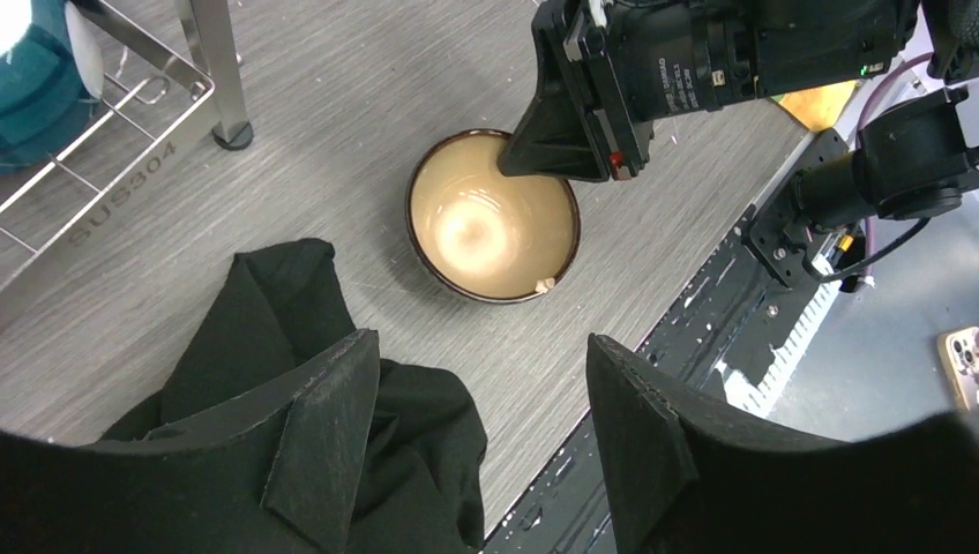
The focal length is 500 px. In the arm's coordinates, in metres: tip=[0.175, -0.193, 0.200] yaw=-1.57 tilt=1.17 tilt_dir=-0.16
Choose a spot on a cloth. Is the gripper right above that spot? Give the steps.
Cloth: pixel (276, 320)
Where the gripper would land: (397, 375)
Gap right in the image ≈ -0.065 m
Gap up in the image ≈ 0.025 m
Image right, in the arm's axes = (cos(yaw), sin(yaw)) = (cos(-1.57), sin(-1.57)) = (0.001, -1.000)
Image up, in the arm's axes = (-sin(yaw), cos(yaw)) = (1.000, 0.001)
Move = gap right · image right + gap up · image up = -0.065 · (0.001, -1.000) + 0.025 · (1.000, 0.001) = (0.025, 0.065) m
Goal = tip + move = (0.175, -0.193) + (0.025, 0.065) = (0.200, -0.128) m
Length of the move = √(0.025² + 0.065²) = 0.070 m
Lined up (within 0.02 m)? 0.070 ≥ 0.02, so no
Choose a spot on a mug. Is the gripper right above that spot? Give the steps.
Mug: pixel (52, 77)
Where the gripper would land: (397, 375)
Gap right in the image ≈ -0.162 m
Gap up in the image ≈ 0.118 m
Image right, in the arm's axes = (cos(yaw), sin(yaw)) = (cos(-1.57), sin(-1.57)) = (0.001, -1.000)
Image up, in the arm's axes = (-sin(yaw), cos(yaw)) = (1.000, 0.001)
Move = gap right · image right + gap up · image up = -0.162 · (0.001, -1.000) + 0.118 · (1.000, 0.001) = (0.118, 0.162) m
Goal = tip + move = (0.175, -0.193) + (0.118, 0.162) = (0.293, -0.031) m
Length of the move = √(0.118² + 0.162²) = 0.200 m
Lined up (within 0.02 m)? 0.200 ≥ 0.02, so no
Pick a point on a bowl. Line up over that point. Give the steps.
Bowl: pixel (494, 224)
Where the gripper would land: (397, 375)
Gap right in the image ≈ 0.069 m
Gap up in the image ≈ 0.109 m
Image right, in the arm's axes = (cos(yaw), sin(yaw)) = (cos(-1.57), sin(-1.57)) = (0.001, -1.000)
Image up, in the arm's axes = (-sin(yaw), cos(yaw)) = (1.000, 0.001)
Move = gap right · image right + gap up · image up = 0.069 · (0.001, -1.000) + 0.109 · (1.000, 0.001) = (0.109, -0.069) m
Goal = tip + move = (0.175, -0.193) + (0.109, -0.069) = (0.284, -0.262) m
Length of the move = √(0.109² + (-0.069)²) = 0.129 m
Lined up before moving (within 0.02 m)? 0.129 ≥ 0.02, so no
